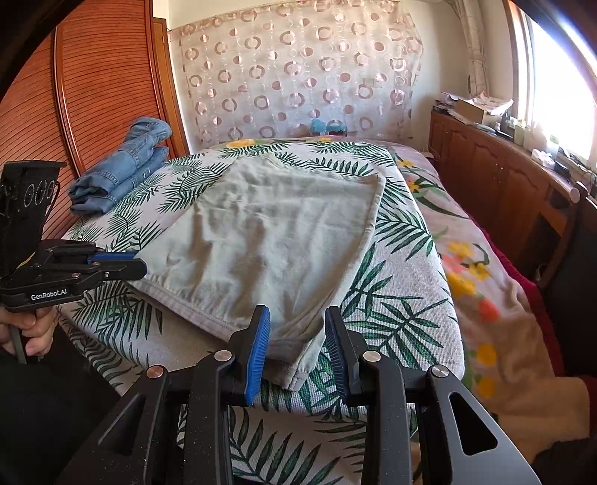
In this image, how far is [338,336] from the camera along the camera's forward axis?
93mm

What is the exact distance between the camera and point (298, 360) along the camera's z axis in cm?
11.5

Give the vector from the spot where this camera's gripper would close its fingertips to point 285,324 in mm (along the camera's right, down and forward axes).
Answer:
(-8, 5, 6)

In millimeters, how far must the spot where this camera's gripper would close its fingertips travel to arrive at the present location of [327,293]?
30

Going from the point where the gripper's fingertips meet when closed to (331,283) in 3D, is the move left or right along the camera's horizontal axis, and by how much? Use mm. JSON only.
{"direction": "right", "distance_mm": 22}

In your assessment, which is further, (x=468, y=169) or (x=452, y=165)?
(x=452, y=165)

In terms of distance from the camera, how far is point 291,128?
1.963 meters

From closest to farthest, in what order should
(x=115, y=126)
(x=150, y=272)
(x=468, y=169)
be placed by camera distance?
(x=150, y=272) < (x=115, y=126) < (x=468, y=169)

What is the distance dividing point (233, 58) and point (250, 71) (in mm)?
230

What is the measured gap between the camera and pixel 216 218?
0.230 metres

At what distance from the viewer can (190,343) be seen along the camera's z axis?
134 millimetres

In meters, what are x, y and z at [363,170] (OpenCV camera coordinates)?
(0.095, -0.121, 0.315)

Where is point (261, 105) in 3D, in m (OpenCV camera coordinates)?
(-0.333, -1.368, 1.830)

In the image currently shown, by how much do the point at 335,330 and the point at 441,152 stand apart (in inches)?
82.21

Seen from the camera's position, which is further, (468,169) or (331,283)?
(468,169)

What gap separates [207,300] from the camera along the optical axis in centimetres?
15.1

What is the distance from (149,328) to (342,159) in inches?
13.71

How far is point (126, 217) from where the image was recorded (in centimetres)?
30.1

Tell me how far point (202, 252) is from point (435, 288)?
18.8 cm

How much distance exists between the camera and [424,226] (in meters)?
0.203

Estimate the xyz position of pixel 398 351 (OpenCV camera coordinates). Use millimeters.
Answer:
(59, 57, 119)

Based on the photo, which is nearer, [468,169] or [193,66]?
[468,169]

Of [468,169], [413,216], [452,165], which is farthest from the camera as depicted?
[452,165]

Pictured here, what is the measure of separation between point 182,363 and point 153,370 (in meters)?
0.064

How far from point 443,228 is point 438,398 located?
71.0 cm

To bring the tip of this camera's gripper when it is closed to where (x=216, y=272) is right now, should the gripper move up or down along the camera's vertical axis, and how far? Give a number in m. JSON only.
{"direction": "up", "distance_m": 0.022}

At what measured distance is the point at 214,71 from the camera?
158.8 cm
